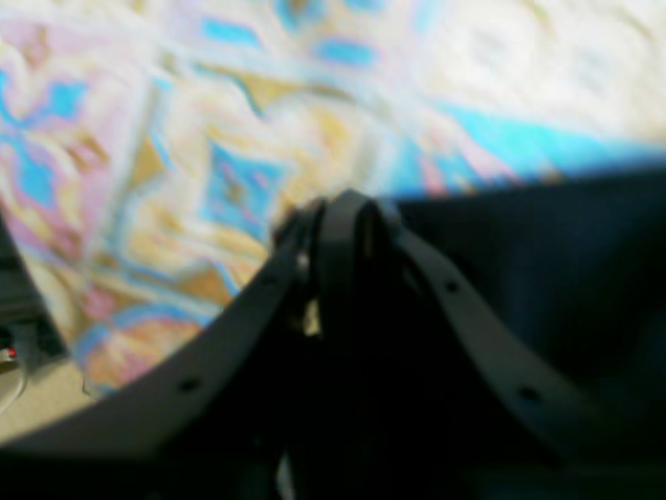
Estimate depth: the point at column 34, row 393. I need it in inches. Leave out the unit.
46.0
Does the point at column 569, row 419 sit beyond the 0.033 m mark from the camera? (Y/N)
Y.
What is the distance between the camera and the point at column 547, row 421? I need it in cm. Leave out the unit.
4.9
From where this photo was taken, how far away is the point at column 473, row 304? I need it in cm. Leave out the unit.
7.4
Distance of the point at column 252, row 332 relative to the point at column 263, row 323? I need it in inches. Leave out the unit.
0.1
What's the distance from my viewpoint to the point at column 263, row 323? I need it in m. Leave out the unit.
0.072
